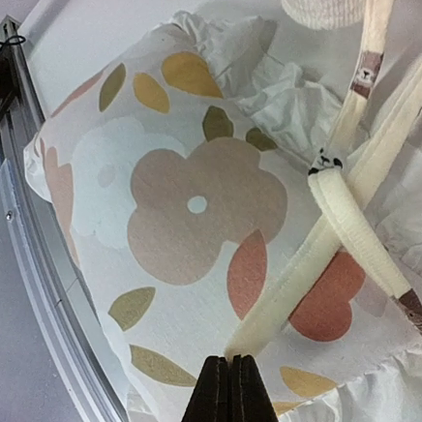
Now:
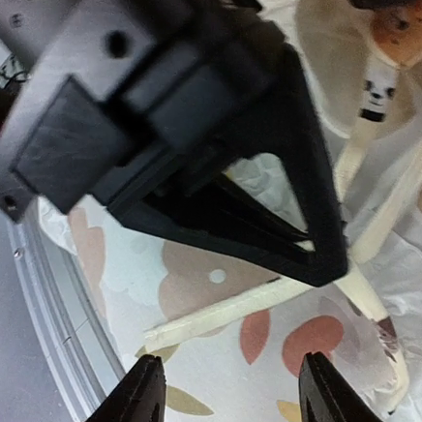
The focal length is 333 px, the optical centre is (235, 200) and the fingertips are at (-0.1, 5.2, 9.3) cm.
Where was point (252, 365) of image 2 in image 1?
[244, 320]
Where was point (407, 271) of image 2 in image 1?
out of view
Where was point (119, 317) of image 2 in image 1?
[90, 267]
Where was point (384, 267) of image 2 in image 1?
[413, 194]
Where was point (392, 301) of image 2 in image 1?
out of view
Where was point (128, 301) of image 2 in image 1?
[96, 246]
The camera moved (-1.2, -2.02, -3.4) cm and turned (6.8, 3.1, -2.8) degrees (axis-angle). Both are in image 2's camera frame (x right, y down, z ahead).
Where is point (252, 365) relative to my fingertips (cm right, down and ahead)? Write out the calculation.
Same point in image 1: (244, 320)
Lens distortion: noticeable, but triangulation still works here
Corrected for the turn = (244, 320) rotated by (-6.8, -3.1, 2.8) degrees = (219, 367)
Disparity in x = 219 - 252 = -33 px
Pixels from centre = 219 - 235 = -16 px
Depth = (focal length * move right - pixels from centre * move ahead) / disparity = (333 * (-1.2) - (-16) * (-3.4)) / (-33) = (-399.6 - 54.4) / (-33) = -454 / (-33) = 13.8 cm
Right of the camera ≈ 0.8 cm
Down from the camera ≈ 7.4 cm
From the fingertips = (right, down, depth) - fingertips = (0.8, 7.4, 13.8) - (-0.1, 5.2, 9.3) = (0.9, 2.2, 4.5) cm
Between the fingers? no
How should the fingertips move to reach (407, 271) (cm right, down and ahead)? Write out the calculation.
Same point in image 1: out of view, so can't triangulate
Estimated depth ≈ 16.0 cm
Right of the camera ≈ 9.3 cm
Down from the camera ≈ 3.8 cm
From the fingertips = (right, down, depth) - fingertips = (9.3, 3.8, 16.0) - (-0.1, 5.2, 9.3) = (9.4, -1.4, 6.7) cm
Between the fingers? no
